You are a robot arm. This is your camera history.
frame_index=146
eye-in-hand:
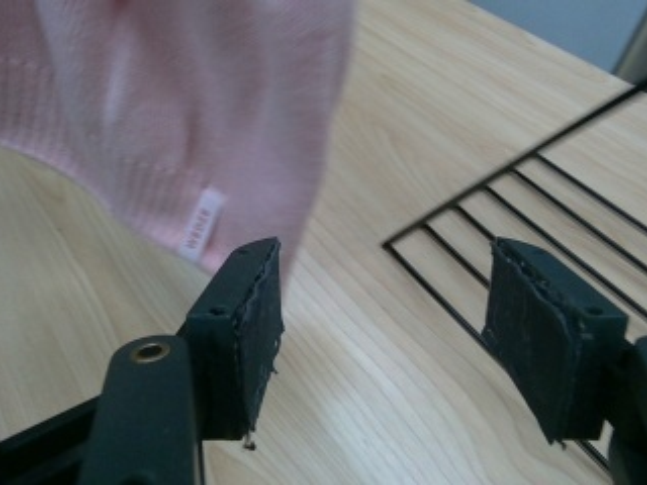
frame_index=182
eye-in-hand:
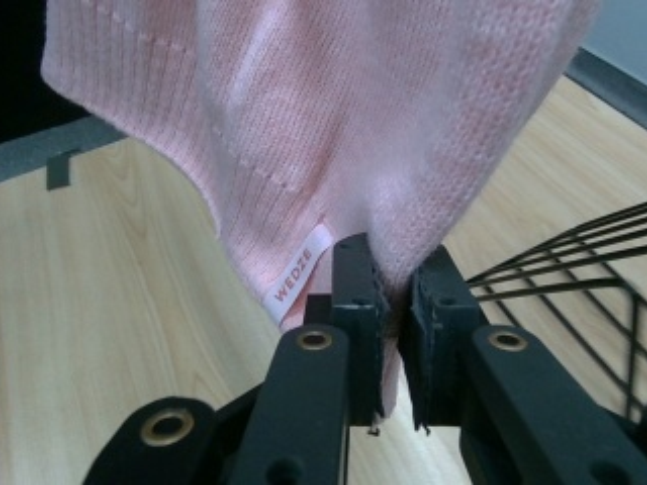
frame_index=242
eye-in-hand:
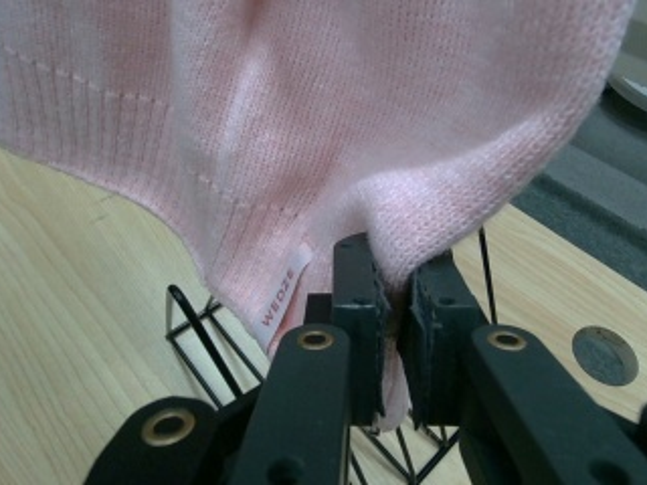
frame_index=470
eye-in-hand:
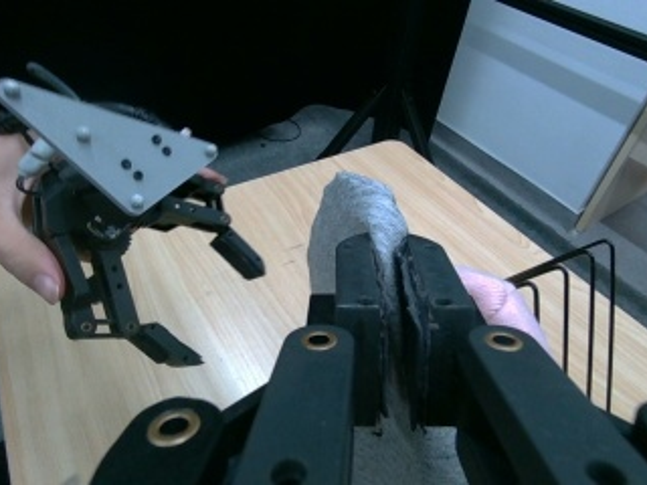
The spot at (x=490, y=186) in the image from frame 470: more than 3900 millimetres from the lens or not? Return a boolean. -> false
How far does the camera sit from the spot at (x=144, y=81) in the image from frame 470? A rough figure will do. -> 1336 millimetres
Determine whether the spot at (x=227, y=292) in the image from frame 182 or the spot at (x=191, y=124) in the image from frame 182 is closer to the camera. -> the spot at (x=191, y=124) in the image from frame 182
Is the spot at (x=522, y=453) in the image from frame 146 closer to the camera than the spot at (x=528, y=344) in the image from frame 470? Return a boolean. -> false
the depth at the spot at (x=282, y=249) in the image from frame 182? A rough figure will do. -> 172 millimetres
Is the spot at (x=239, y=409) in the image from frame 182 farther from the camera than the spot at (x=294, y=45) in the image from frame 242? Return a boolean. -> false
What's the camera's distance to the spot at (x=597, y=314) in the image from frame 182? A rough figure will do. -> 306 millimetres
